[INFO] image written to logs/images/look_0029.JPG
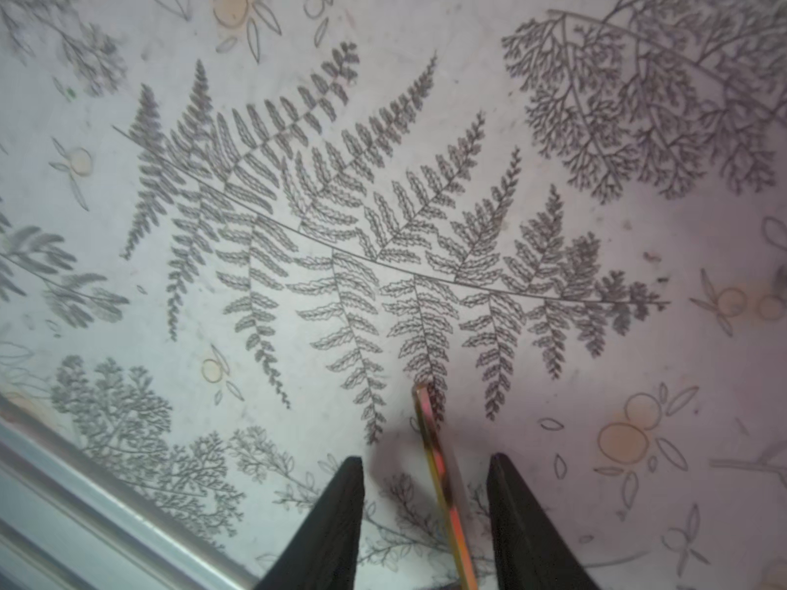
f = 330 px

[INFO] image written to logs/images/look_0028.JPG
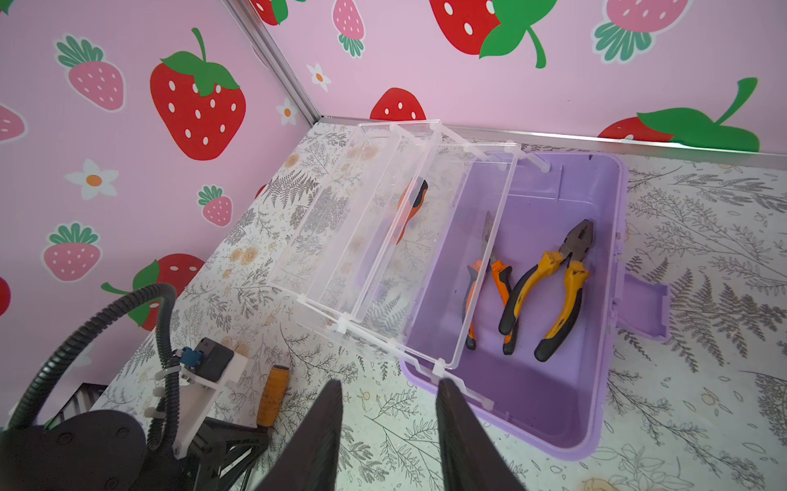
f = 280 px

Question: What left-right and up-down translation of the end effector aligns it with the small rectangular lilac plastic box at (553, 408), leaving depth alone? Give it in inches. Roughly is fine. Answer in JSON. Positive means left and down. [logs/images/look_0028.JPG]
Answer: {"left_in": -6, "down_in": 6}

